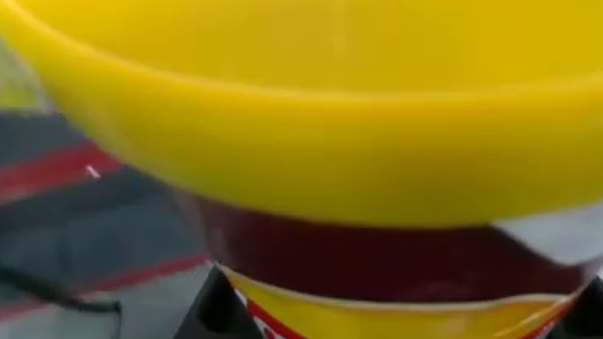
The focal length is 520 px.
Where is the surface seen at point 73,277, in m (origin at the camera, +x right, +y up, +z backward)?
(-0.419, -0.203, -0.994)

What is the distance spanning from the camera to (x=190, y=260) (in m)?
0.989

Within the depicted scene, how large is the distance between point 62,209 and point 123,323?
0.823 ft

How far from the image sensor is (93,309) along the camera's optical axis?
1047 millimetres

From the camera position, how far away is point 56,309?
1.055 m

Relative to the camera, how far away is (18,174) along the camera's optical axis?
63.9 centimetres

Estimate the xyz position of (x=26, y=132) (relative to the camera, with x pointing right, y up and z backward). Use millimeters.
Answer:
(-319, 41, -638)

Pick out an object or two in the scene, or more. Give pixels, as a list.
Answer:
- held can (381, 268)

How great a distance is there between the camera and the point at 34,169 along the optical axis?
0.640 metres

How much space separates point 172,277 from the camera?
1.051 meters

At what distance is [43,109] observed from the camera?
636 millimetres

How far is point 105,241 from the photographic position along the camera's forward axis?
3.307ft
